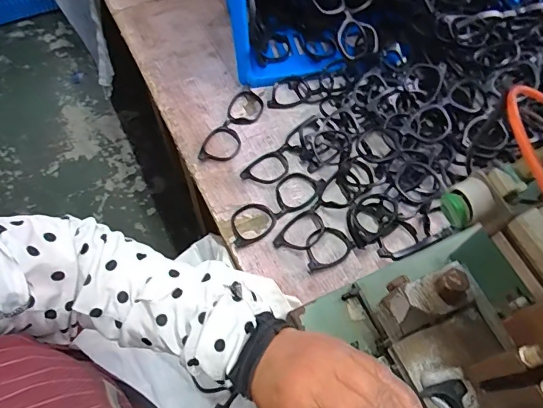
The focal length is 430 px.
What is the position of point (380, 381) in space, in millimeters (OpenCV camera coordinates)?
(68, 111, 266)

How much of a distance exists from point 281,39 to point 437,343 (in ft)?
1.732

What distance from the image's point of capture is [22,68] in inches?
64.10

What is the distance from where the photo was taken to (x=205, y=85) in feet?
2.116

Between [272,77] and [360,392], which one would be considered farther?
[272,77]

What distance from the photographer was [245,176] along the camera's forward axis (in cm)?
56.0

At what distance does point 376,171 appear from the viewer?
578mm

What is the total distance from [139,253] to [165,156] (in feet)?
3.551

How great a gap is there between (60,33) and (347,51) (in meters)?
1.519

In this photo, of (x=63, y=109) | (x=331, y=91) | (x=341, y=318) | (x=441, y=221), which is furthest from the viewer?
(x=63, y=109)

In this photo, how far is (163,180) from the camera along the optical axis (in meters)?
1.400

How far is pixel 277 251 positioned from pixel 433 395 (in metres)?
0.271

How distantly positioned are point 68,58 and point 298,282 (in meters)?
1.543

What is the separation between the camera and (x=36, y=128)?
149.8 centimetres

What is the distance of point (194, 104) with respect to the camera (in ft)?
2.043

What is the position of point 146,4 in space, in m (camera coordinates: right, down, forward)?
(-0.209, -0.334, 0.727)

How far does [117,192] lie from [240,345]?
3.954ft

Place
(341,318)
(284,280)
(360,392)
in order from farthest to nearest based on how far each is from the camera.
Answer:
(284,280) → (341,318) → (360,392)

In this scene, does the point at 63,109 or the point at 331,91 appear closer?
the point at 331,91

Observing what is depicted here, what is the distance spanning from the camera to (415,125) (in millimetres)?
572

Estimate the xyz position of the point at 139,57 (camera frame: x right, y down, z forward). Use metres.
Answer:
(-0.202, -0.224, 0.665)

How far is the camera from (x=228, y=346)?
0.314 meters

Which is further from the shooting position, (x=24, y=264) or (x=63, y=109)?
(x=63, y=109)
